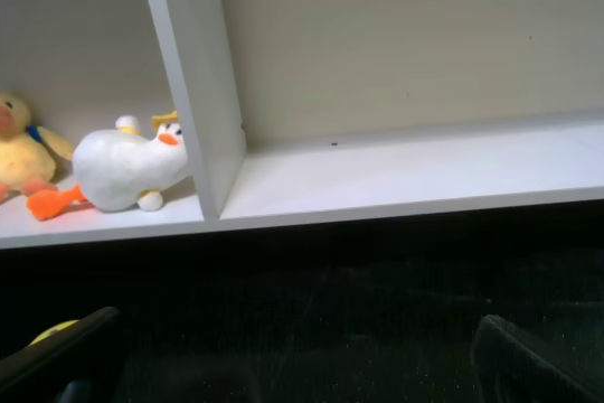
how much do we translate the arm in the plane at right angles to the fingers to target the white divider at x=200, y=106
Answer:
8.3 centimetres to the left, then 0.4 centimetres up
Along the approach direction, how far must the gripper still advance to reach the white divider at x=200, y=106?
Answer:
22.0 centimetres
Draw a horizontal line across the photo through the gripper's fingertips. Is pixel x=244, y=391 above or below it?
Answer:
below
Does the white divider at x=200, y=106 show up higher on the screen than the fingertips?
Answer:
yes
